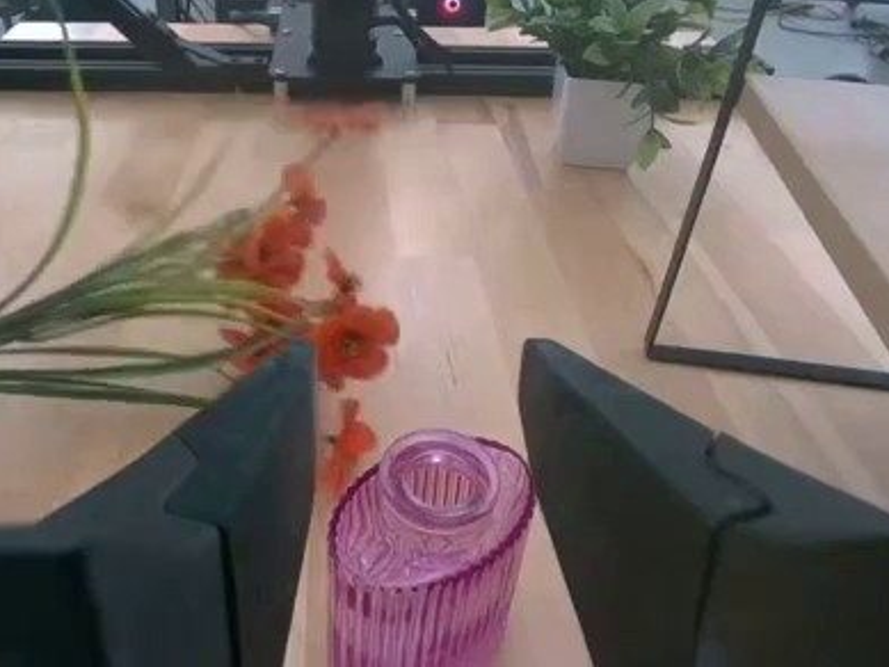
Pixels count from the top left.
left-right and up-down from the tool axis to the pink ribbed vase	9mm right, 84mm down
range to the pink ribbed vase	204mm
